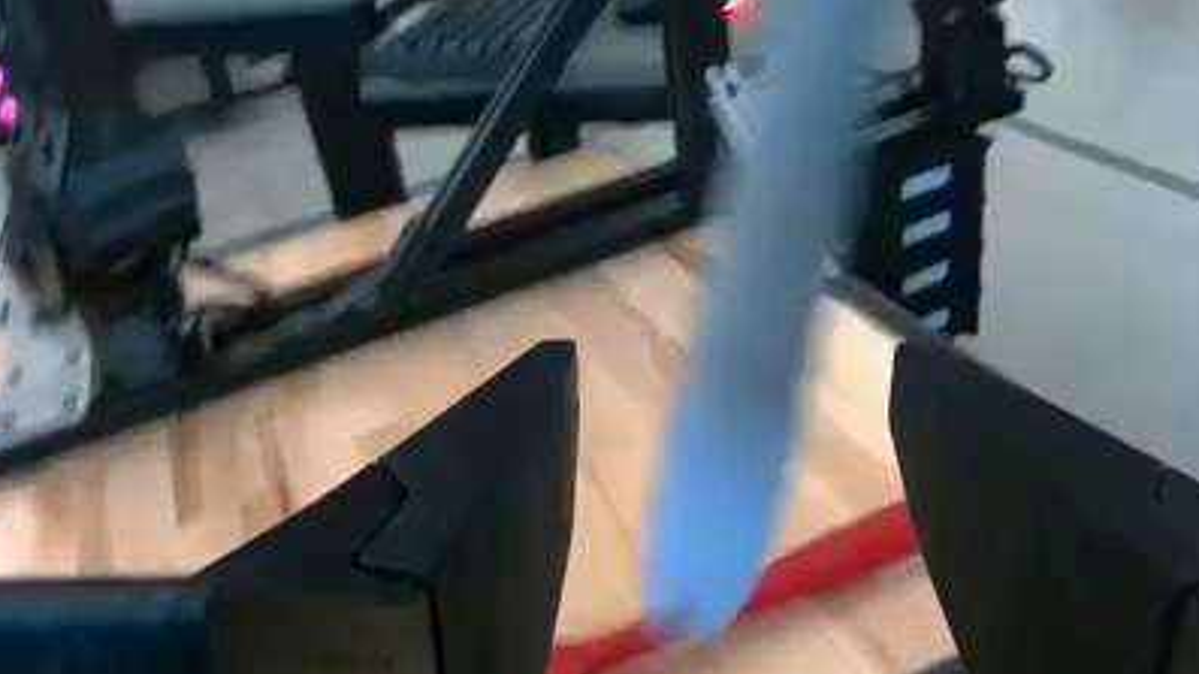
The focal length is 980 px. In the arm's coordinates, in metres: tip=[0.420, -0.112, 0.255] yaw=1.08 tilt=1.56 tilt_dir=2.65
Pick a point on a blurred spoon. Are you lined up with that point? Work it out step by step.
Blurred spoon: at (777, 234)
Where the gripper would land if lowered straight down: (739, 382)
Error right in the picture: about 0.006 m
Error up in the picture: about -0.001 m
Picture right, in the arm's axes = (cos(yaw), sin(yaw)) = (cos(1.08), sin(1.08)) = (0.471, 0.882)
Picture up, in the arm's axes = (-sin(yaw), cos(yaw)) = (-0.882, 0.471)
Move = error right * picture right + error up * picture up = 0.006 * (0.471, 0.882) + (-0.001) * (-0.882, 0.471) = (0.004, 0.005) m
Target = tip + move = (0.420, -0.112) + (0.004, 0.005) = (0.424, -0.107) m
Distance to move = sqrt(0.004^2 + 0.005^2) = 0.006 m
Lined up (within 0.02 m)? 0.006 < 0.02, so yes
